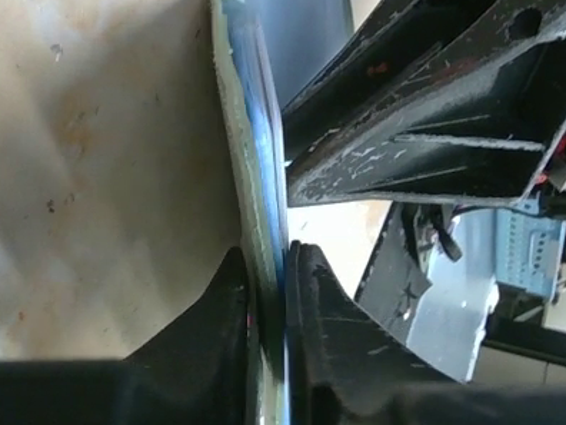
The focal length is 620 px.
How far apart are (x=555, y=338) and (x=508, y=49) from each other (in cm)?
496.0

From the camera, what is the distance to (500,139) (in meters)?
0.18

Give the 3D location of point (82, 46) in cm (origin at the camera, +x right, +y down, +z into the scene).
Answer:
(-4.1, -3.4, 12.5)

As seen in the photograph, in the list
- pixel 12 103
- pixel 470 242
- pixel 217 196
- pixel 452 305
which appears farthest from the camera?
pixel 470 242

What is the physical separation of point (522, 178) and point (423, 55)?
50 millimetres

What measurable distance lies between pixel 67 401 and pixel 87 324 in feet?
0.38

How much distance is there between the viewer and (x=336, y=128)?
175 mm

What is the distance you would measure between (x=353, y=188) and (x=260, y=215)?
2.59 inches

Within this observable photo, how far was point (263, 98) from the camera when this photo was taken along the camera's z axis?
0.445 feet

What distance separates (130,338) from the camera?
0.16 meters

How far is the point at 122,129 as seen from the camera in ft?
0.47

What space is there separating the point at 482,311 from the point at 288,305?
2.675 feet

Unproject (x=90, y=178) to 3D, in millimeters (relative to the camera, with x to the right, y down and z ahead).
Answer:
(-42, -8, 135)

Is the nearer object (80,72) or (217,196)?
(80,72)

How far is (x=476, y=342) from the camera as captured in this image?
2.843 feet

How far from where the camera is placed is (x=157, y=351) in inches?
3.46

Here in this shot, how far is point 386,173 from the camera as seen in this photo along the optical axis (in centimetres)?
18.9

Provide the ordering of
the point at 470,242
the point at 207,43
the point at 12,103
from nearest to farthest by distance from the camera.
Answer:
the point at 12,103, the point at 207,43, the point at 470,242

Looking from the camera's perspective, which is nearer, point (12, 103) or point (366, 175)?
point (12, 103)

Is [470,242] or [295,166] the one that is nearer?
[295,166]

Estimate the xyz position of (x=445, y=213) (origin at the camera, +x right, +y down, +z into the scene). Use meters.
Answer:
(0.112, 0.001, 0.429)

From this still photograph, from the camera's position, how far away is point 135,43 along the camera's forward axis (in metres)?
0.14

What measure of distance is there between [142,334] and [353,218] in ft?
0.55
